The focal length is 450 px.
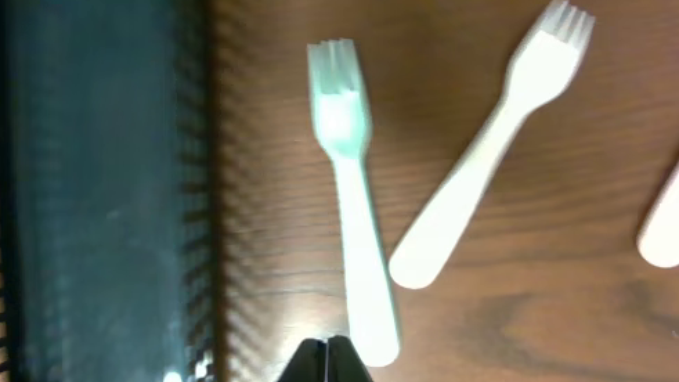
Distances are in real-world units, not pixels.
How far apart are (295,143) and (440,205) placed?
0.08 metres

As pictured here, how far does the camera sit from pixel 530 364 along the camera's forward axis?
22.6 centimetres

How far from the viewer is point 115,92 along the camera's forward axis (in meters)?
0.23

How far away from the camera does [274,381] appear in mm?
229

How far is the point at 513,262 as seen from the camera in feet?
0.74

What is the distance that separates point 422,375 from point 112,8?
0.808 ft

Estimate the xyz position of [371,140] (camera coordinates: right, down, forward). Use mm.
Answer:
(16, -25, 227)

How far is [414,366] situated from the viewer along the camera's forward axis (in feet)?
0.74

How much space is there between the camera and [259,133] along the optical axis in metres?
0.23

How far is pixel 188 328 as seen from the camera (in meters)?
0.22

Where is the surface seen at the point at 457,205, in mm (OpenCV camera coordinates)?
(59, 7, 226)

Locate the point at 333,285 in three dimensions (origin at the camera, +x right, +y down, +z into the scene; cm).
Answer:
(-0.3, 4.8, 22.8)

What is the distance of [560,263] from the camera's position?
22.5cm

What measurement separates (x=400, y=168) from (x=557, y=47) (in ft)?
0.31

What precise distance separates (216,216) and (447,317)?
0.13 m

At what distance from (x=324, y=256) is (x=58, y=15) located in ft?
0.61

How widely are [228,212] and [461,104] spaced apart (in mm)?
129

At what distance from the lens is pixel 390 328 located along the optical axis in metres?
0.23
